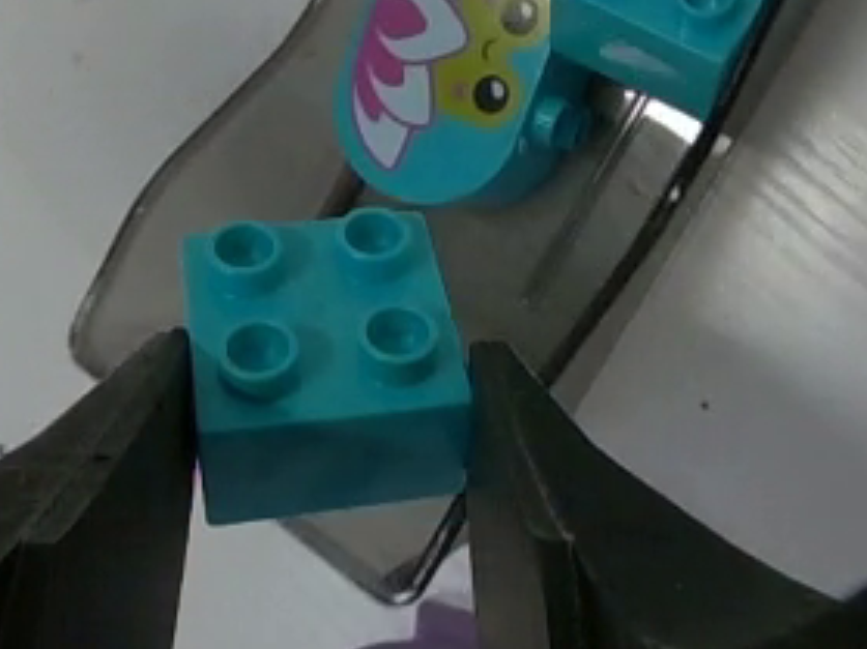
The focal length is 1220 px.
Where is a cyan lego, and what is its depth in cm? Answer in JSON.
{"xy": [327, 343], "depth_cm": 14.1}
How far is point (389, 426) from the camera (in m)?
0.14
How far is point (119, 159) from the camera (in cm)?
29.6
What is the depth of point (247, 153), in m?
0.23
